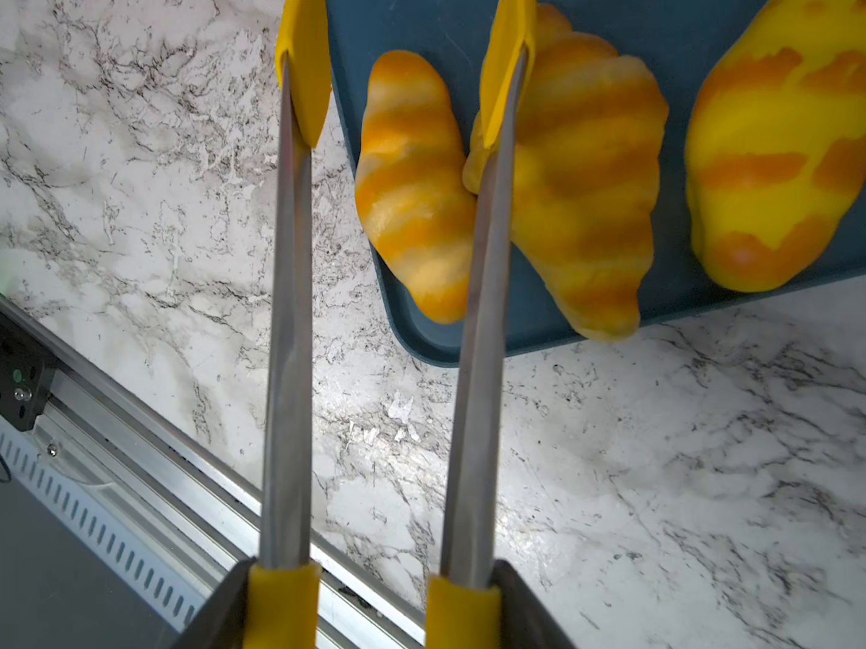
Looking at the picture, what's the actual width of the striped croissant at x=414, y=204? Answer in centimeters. About 5.3 centimeters
